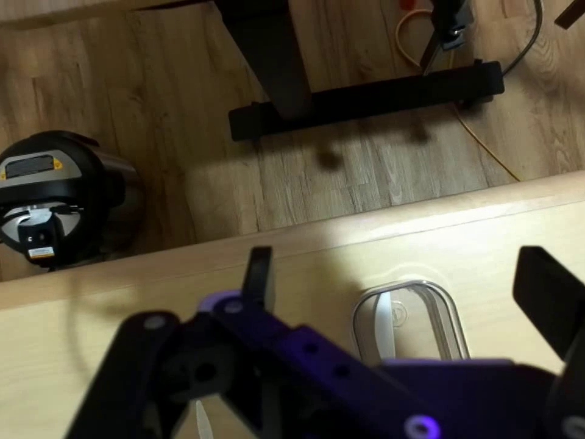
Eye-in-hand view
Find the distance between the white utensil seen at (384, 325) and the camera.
37.6 cm
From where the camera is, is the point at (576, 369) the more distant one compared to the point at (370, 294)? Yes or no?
No
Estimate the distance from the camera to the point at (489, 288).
36.9 cm
